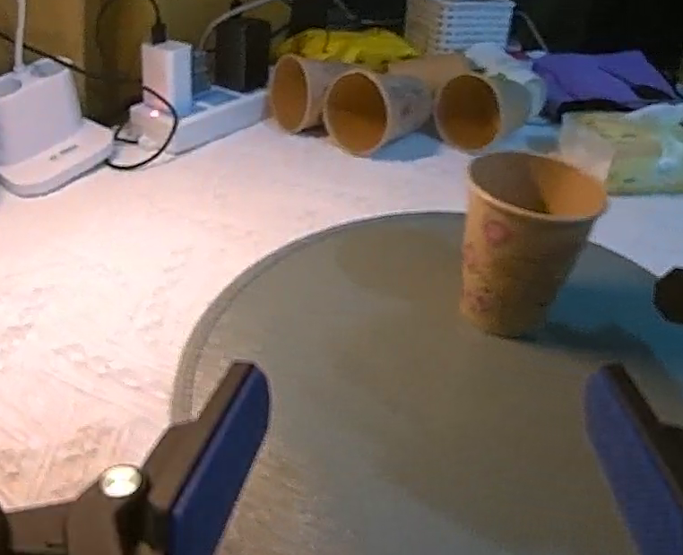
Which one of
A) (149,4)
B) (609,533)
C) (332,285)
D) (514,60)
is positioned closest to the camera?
(609,533)

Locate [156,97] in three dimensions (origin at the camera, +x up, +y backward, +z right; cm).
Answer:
(15.4, -44.8, -16.7)

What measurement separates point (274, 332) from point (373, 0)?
1.786 feet

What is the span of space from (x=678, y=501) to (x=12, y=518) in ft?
0.357

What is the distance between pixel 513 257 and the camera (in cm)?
25.3

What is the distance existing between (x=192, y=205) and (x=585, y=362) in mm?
280

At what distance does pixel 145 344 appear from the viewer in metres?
0.274

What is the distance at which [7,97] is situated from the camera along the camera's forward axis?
14.26 inches

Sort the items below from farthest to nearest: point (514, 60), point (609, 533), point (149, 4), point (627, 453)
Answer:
point (514, 60), point (149, 4), point (609, 533), point (627, 453)

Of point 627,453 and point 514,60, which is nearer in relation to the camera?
point 627,453

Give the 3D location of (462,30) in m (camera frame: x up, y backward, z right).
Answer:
(0.268, -0.545, 0.126)

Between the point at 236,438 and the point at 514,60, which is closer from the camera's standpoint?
the point at 236,438

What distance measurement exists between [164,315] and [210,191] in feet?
0.458

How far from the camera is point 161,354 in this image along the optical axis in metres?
0.270

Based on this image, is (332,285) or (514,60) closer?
(332,285)

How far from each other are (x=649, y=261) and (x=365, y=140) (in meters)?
0.257

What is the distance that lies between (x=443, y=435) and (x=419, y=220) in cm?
18.3

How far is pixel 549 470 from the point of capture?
0.724ft

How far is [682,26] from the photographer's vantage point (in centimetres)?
93.8

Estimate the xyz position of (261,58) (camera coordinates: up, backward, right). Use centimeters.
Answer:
(20.7, -49.7, -8.2)

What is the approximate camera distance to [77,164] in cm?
40.1

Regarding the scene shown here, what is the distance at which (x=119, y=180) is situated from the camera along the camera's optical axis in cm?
40.7

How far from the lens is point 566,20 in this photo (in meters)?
1.070
